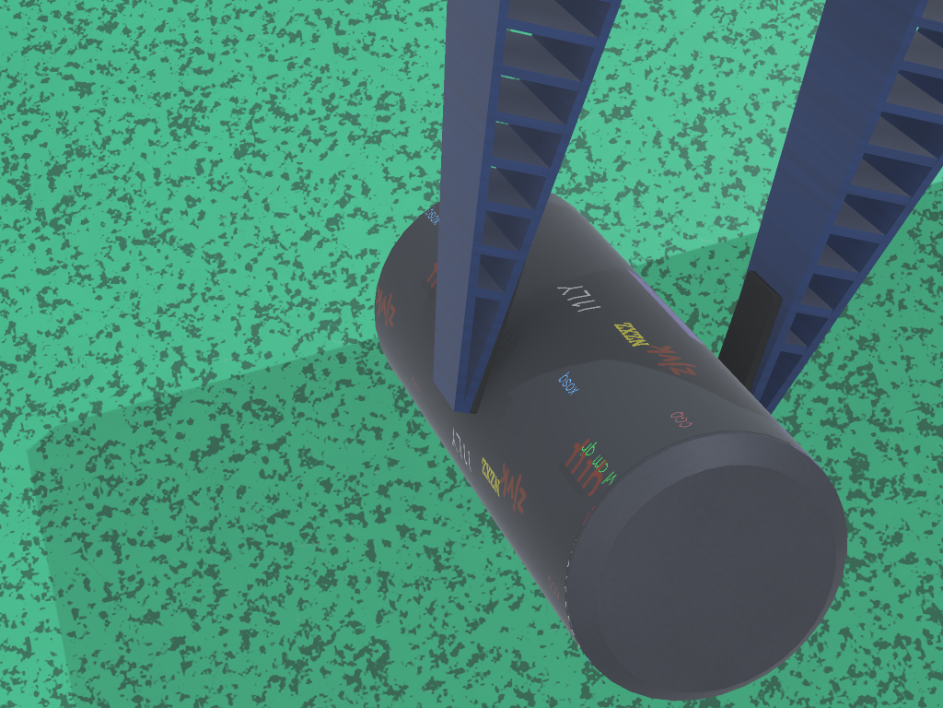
[request] Report the depth value at the can @ <627, 467>.
[reply] 45.4 centimeters
[request] From where this photo was taken, how far away is the point at <745, 412>?
[reply] 46.7 centimeters
[request] The point at <438, 288>: less than 20 centimeters from camera? (Y/N)
[reply] N
[request] How far away does the point at <518, 187> sit from the point where this was shot?
[reply] 49.3 centimeters
[request] Find the depth of the point at <856, 32>.
[reply] 50.4 centimeters
[request] Distance of the point at <157, 45> from the lens?
[reply] 182.9 centimeters
